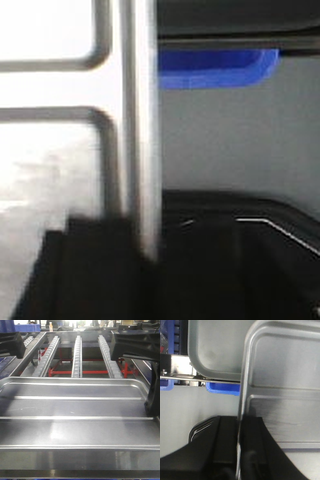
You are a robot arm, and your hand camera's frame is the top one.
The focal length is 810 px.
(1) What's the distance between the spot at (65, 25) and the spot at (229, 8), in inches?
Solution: 4.9
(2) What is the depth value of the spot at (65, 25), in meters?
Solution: 0.129
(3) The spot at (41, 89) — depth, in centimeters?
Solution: 13.3
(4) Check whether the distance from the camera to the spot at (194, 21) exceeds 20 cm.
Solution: yep
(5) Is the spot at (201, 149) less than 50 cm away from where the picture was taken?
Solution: nope
